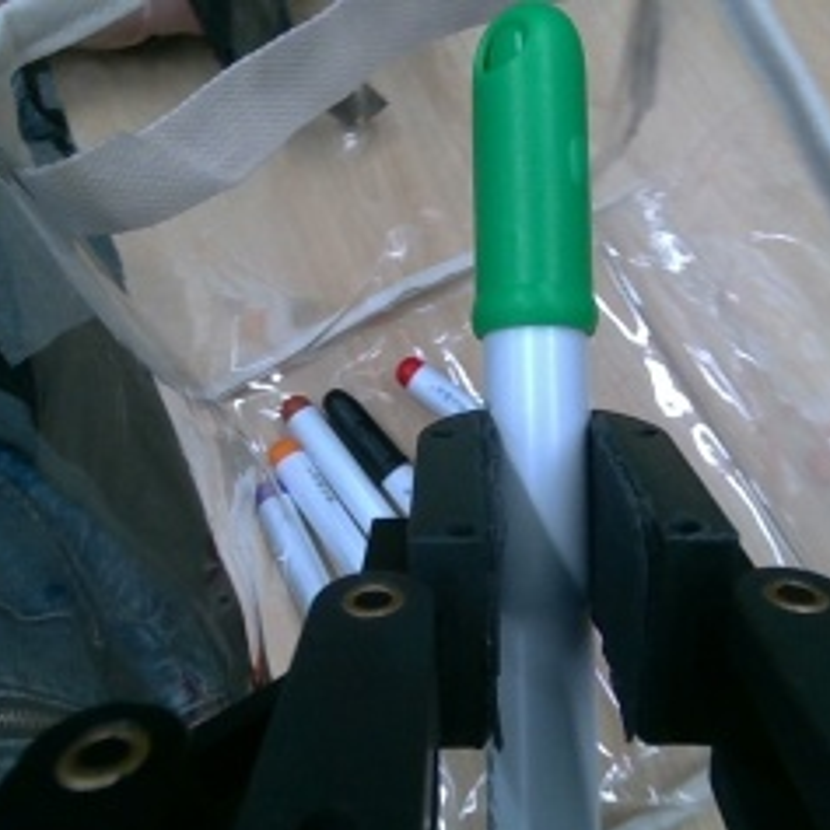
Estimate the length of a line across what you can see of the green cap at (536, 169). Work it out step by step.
Actual span ≈ 1.7 cm
Opposite edges: (474, 169), (586, 169)
Apparent span = 586 - 474 = 112 px
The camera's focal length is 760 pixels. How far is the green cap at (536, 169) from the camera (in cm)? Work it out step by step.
Depth = focal length × actual span / apparent span = 760 × 1.7 / 112 = 11.5 cm
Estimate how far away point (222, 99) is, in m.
0.200
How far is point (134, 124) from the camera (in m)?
0.387
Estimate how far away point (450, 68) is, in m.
0.394
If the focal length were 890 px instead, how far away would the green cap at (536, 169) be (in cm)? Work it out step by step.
Depth = focal length × actual span / apparent span = 890 × 1.7 / 112 = 13.5 cm
